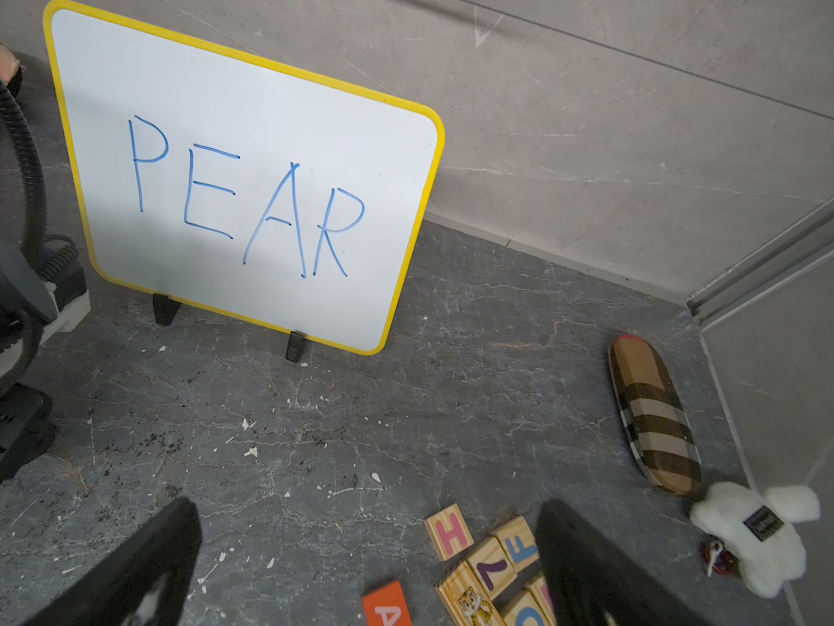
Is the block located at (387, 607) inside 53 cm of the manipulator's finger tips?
Yes
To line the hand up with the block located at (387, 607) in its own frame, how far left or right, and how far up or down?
Right by 0.8 cm; down by 20.5 cm
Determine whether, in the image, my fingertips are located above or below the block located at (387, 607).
Above
